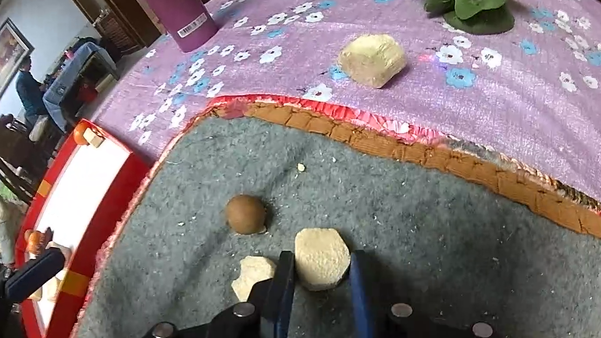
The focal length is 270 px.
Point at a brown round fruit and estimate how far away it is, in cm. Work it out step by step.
Location: (246, 214)
Edges: (246, 194), (246, 235)
Size in the image = 235 − 194 = 41 px
True size ≈ 2.1 cm
Depth = focal length × true size ÷ size in the image = 270 × 2.1 ÷ 41 = 13.8 cm
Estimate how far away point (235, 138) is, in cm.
18.2
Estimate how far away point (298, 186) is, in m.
0.15
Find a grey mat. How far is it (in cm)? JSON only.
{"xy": [455, 254], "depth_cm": 11.2}
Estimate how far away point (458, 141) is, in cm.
12.8
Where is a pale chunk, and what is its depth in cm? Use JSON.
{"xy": [322, 264], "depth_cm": 11.7}
